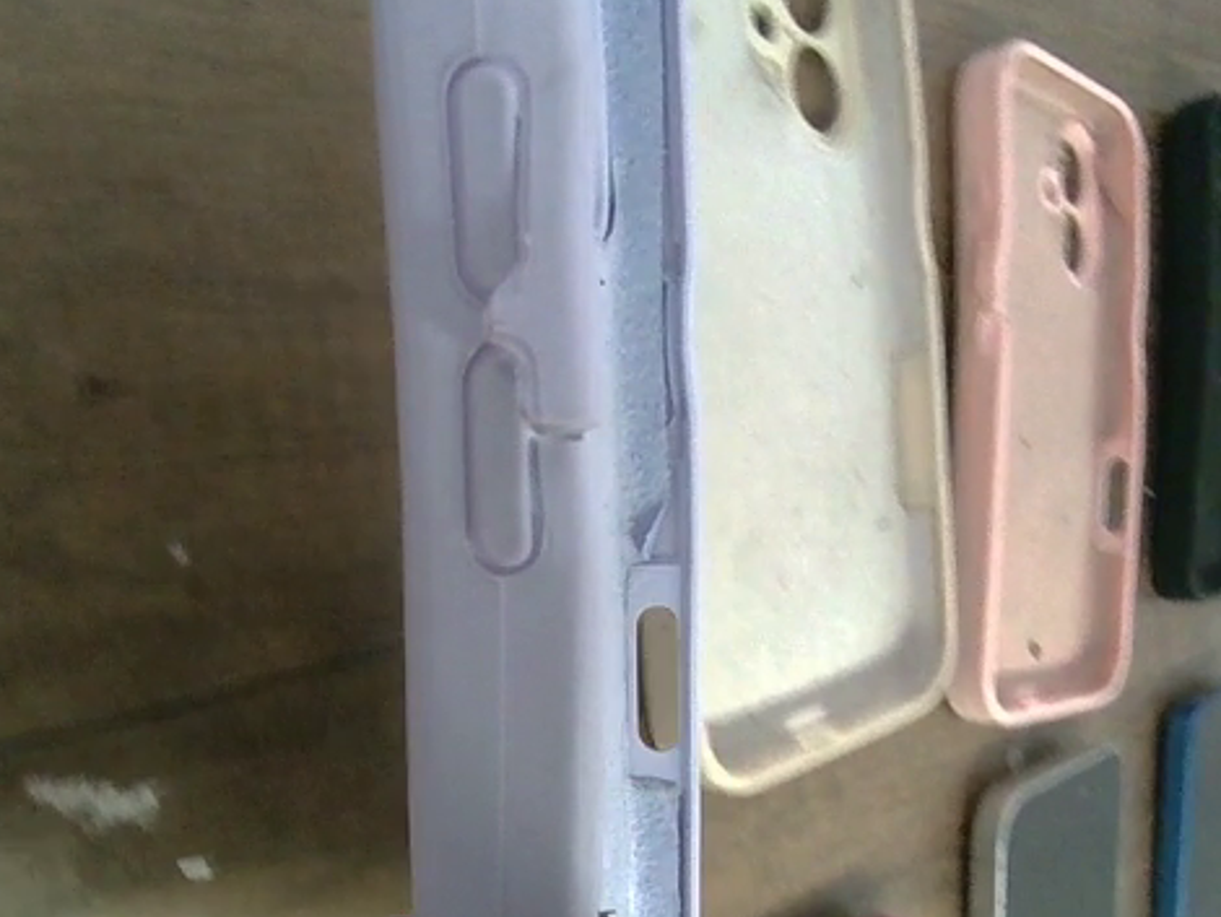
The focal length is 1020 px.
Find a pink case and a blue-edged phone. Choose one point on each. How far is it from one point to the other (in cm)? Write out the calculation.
Pink case: at (1053, 157), depth ≈ 24.6 cm
Blue-edged phone: at (1209, 772), depth ≈ 32.9 cm
Difference in the image plane ≈ 19.1 cm
Depth difference = 32.9 - 24.6 = 8.3 cm
Straight-line distance = sqrt(difference in the image plane^2 + depth difference^2) = sqrt(19.1^2 + 8.3^2) = 20.8 cm
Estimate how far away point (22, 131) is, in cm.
10.4
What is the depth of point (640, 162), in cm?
11.4
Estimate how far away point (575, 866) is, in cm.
6.4
